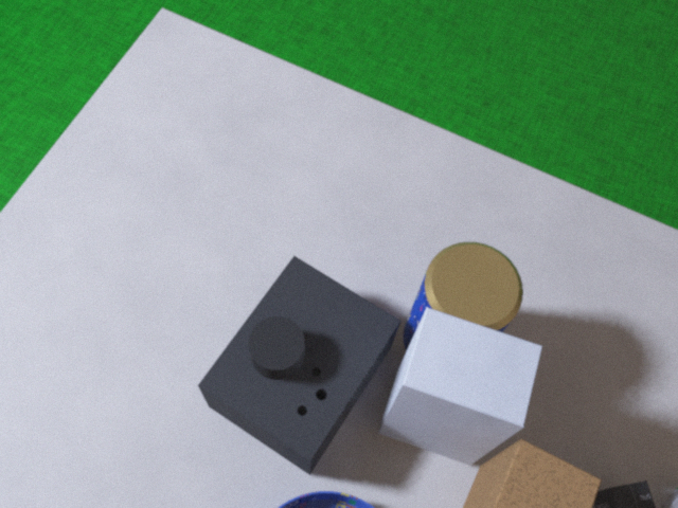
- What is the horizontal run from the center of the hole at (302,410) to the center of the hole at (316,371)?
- 2.9 centimetres
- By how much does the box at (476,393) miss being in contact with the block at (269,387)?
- 1.4 centimetres
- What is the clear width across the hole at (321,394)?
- 0.8 centimetres
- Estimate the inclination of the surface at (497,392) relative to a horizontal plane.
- 0 deg
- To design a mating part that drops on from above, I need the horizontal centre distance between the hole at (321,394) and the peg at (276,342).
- 4.2 centimetres
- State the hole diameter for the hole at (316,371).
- 0.7 centimetres
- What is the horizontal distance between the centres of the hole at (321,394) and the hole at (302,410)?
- 1.7 centimetres
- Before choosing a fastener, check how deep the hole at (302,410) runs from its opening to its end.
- 0.7 centimetres
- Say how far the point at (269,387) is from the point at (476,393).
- 15.0 centimetres
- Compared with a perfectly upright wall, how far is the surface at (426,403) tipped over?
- 0 deg
